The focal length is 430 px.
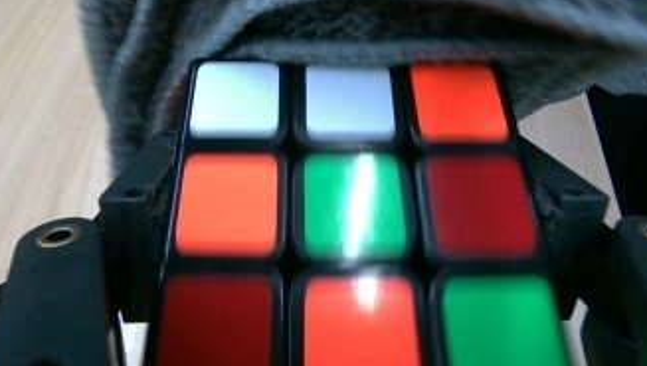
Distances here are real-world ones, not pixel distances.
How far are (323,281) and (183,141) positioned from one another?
0.037 meters

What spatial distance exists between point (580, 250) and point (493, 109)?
29 millimetres

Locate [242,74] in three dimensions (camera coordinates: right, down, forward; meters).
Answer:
(-0.016, -0.021, 0.083)

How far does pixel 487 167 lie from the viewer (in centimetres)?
7.5

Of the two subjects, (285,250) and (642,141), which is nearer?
(285,250)

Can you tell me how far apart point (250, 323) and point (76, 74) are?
10.65 inches

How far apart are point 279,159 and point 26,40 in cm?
31.5

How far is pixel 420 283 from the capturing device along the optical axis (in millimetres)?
69

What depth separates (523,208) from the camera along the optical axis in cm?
7.2

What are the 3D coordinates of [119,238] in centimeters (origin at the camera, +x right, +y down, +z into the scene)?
(-3.5, 1.0, 7.3)

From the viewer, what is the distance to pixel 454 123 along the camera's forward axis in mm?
79

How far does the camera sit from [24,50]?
289mm

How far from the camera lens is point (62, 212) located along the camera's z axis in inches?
8.49

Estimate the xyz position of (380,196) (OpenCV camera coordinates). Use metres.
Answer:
(0.010, 0.002, 0.074)

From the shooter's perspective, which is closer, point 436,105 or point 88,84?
point 436,105

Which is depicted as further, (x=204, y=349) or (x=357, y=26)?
(x=357, y=26)

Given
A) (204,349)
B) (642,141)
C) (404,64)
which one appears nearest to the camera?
(204,349)

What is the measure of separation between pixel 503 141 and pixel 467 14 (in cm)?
3.0

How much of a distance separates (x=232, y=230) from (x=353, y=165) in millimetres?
24

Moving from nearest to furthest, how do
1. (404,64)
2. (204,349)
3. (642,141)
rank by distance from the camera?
1. (204,349)
2. (404,64)
3. (642,141)

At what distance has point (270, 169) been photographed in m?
0.076

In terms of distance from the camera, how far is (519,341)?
0.208 ft

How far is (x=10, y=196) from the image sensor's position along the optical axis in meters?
0.225
